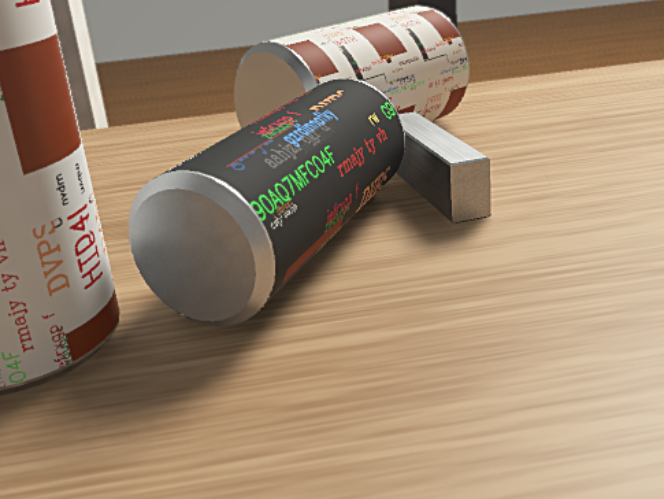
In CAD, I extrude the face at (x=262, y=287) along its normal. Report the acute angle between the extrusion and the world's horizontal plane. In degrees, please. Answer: 16
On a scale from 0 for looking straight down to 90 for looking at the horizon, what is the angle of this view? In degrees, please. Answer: 66
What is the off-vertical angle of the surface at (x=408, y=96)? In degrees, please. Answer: 7
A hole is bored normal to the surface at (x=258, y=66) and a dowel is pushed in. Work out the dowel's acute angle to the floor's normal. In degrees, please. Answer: 90
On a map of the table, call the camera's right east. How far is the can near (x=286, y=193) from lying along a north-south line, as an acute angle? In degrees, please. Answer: 26
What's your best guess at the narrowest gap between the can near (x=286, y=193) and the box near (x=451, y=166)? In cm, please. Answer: 0.4
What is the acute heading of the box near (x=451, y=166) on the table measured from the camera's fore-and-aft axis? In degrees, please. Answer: 12
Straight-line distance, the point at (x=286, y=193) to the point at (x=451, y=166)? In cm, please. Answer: 8.5
